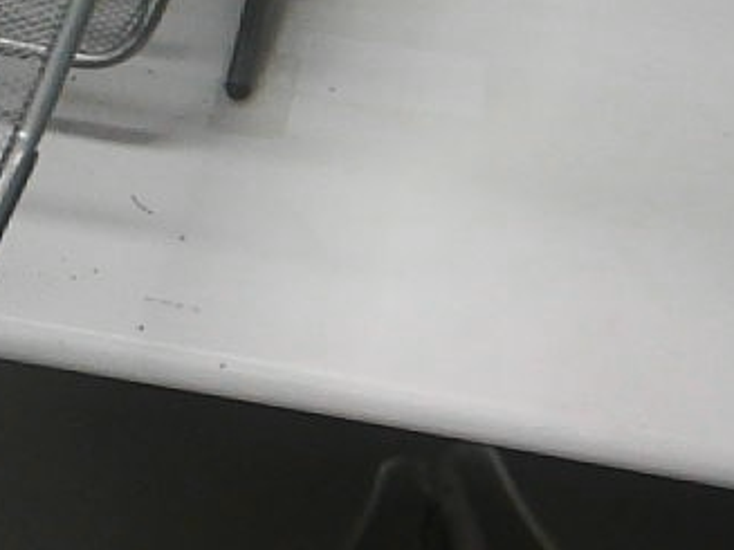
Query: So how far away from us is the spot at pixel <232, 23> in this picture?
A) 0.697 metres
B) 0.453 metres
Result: B
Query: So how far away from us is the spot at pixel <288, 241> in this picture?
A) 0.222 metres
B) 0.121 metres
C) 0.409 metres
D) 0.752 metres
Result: C
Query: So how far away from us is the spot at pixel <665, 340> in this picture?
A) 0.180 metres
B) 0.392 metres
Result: B
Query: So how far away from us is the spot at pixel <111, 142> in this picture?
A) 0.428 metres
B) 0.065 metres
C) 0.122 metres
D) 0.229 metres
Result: A
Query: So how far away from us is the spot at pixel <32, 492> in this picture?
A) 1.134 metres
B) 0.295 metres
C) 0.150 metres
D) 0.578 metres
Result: A
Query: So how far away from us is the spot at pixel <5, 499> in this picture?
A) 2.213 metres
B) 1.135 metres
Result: B
